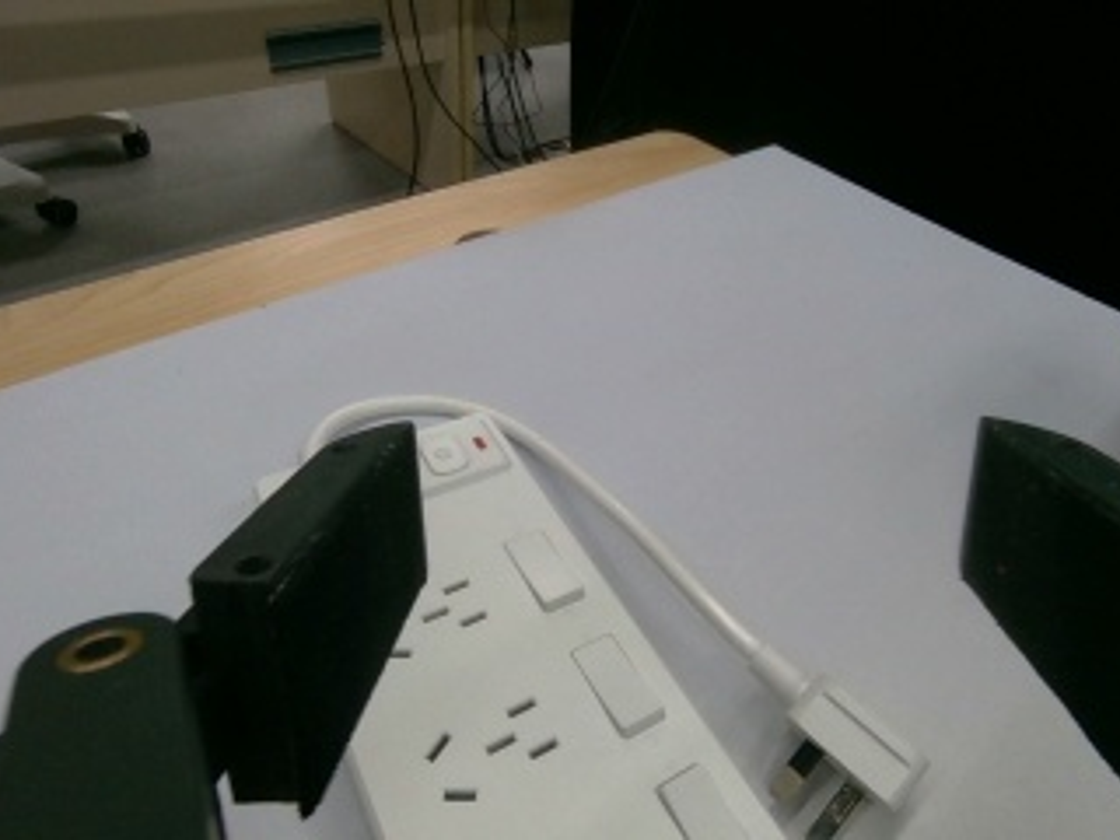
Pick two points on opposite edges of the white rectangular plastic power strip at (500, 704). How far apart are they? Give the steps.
Actual size ~ 8.6 cm
Opposite edges: (365, 799), (629, 614)
Apparent size = sqrt((629 - 365)**2 + (799 - 614)**2) = 322 px
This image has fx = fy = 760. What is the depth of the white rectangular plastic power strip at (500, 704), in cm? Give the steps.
Distance from the camera = focal length * actual size / apparent size = 760 * 8.6 / 322 = 20.3 cm
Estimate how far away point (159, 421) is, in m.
0.300
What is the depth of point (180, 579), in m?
0.250
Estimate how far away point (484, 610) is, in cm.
22.5
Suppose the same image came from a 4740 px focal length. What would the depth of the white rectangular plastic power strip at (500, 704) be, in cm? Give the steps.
Distance from the camera = focal length * actual size / apparent size = 4740 * 8.6 / 322 = 126.6 cm
